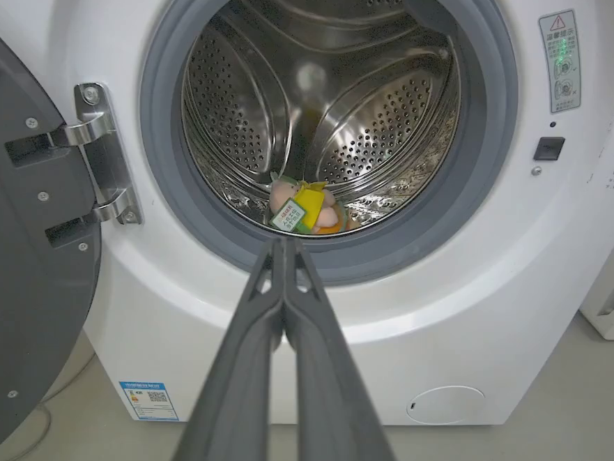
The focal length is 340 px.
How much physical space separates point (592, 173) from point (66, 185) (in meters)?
0.460

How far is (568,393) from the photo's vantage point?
0.635 metres

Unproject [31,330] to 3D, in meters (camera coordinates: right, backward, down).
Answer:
(-0.245, -0.287, 0.089)

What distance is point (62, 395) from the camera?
0.613m

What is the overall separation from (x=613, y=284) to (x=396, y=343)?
562mm

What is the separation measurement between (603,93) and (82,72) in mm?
439

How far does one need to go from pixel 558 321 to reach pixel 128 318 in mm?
524

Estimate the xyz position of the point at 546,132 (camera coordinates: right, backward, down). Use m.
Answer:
(0.215, -0.313, -0.088)

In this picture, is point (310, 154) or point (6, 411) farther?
point (310, 154)

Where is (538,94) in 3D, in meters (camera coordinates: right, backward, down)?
(0.197, -0.295, -0.116)

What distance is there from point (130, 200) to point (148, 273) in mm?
92

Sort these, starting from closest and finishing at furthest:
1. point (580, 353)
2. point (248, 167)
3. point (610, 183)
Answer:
point (610, 183), point (248, 167), point (580, 353)

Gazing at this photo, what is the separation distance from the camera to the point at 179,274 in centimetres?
39.9

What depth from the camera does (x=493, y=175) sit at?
33.3cm

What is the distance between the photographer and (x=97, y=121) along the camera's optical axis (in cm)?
28.5

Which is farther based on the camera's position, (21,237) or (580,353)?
(580,353)

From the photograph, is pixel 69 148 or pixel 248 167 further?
pixel 248 167

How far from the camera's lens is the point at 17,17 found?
9.37 inches

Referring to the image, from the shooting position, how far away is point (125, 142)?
0.314 metres

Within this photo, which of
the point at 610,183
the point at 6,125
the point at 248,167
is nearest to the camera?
the point at 6,125

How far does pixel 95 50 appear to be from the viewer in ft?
0.883

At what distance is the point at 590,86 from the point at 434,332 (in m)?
0.294

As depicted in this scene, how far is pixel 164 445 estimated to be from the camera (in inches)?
21.42
